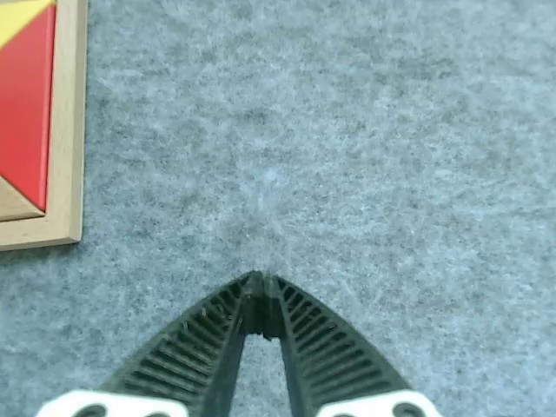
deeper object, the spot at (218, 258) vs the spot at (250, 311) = the spot at (218, 258)
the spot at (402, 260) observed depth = 14.8 cm
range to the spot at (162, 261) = 15.0 cm
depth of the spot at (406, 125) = 16.2 cm
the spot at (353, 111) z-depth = 16.4 cm
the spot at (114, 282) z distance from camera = 14.8 cm
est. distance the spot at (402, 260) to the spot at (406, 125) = 5.6 cm
